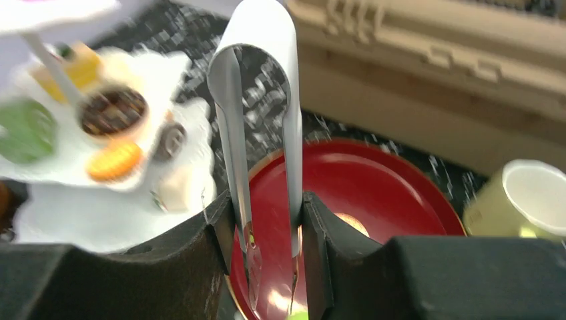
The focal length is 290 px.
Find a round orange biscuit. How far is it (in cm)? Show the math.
Pixel: (113, 163)
Endpoints: (93, 179), (136, 144)
Span in the image = √((136 − 93)² + (179 − 144)²) = 55 px
Physical span ≈ 4.8 cm
Depth = focal length × physical span / span in the image = 290 × 4.8 / 55 = 25.3 cm
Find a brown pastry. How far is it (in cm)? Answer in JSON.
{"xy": [115, 109], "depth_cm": 28.6}
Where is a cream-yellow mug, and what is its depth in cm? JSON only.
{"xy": [517, 207], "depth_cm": 28.6}
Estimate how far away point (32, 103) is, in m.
0.28
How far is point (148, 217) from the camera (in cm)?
37.8
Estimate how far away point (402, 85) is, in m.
0.38
